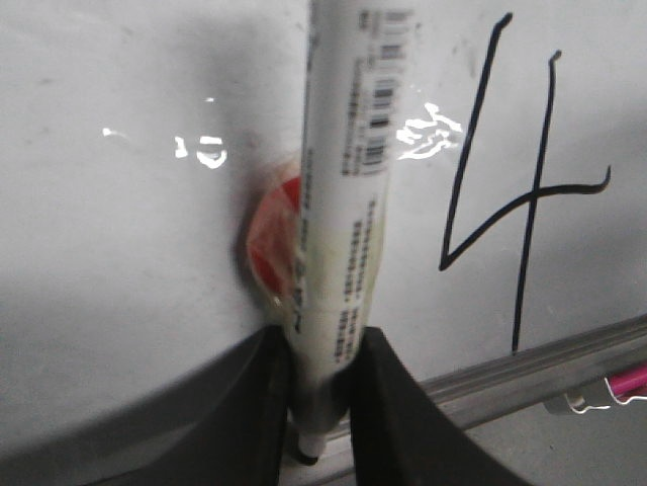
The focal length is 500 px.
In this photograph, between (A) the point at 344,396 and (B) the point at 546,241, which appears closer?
(A) the point at 344,396

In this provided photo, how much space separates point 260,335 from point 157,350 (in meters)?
0.024

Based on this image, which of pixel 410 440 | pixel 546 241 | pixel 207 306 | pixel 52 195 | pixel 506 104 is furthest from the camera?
pixel 546 241

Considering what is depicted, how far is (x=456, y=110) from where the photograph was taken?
5.15 inches

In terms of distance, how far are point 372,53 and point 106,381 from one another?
90 millimetres

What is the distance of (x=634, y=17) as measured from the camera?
0.149 meters

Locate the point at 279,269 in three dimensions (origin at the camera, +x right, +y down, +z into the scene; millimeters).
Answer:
(-10, 10, 106)

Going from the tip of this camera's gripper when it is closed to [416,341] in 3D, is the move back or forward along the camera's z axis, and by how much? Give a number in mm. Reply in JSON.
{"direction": "forward", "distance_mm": 33}

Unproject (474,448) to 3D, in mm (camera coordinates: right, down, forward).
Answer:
(21, 32, 71)

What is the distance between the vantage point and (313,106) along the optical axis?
79 mm

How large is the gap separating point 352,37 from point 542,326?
139mm

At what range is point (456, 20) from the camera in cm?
12.3

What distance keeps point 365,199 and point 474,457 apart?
0.042 meters

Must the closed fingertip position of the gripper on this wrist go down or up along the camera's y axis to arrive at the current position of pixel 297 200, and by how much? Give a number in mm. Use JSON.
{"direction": "up", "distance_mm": 38}

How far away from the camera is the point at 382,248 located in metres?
0.127

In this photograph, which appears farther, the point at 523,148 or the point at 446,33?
the point at 523,148

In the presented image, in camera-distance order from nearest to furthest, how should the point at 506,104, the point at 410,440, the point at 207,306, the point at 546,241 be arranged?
the point at 410,440, the point at 207,306, the point at 506,104, the point at 546,241

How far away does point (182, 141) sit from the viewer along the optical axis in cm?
10.3

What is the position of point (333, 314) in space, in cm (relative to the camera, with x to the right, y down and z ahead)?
(0.2, 1.8, 9.8)

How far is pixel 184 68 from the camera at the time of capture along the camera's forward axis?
3.91 inches

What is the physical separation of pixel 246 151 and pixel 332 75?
1.57 inches

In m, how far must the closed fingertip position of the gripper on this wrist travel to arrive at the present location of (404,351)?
0.040

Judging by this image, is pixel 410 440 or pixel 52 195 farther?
pixel 52 195

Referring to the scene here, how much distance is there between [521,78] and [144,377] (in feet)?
0.403

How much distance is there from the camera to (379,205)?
0.089 metres

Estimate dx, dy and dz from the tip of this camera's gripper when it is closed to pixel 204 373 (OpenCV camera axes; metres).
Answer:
(-0.028, 0.003, 0.004)

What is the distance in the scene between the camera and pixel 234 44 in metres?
0.102
